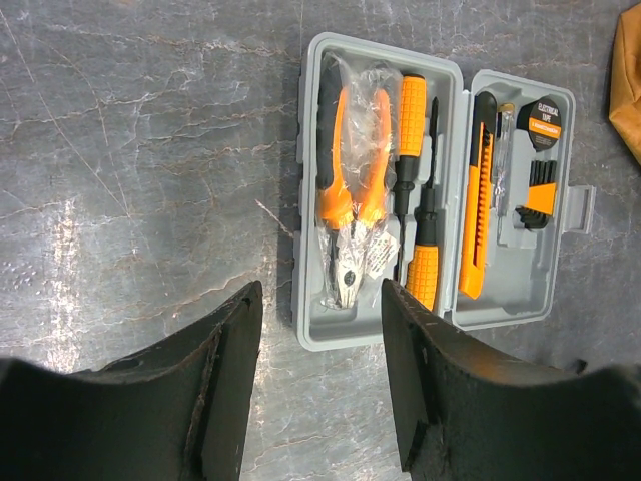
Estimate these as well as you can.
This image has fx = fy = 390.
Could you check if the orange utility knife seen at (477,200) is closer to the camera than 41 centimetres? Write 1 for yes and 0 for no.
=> 1
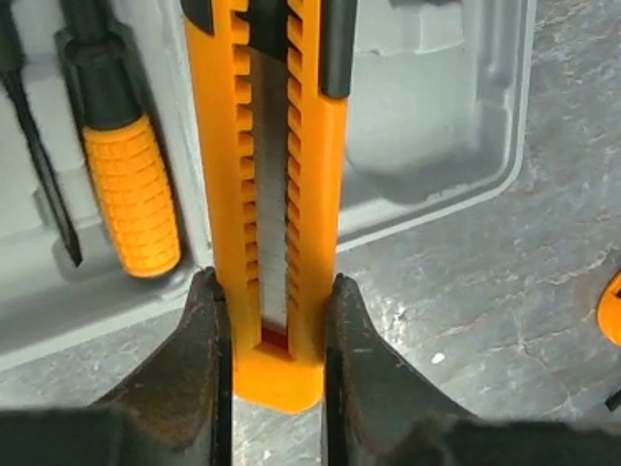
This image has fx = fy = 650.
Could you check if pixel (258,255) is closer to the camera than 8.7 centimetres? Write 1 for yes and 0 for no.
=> 0
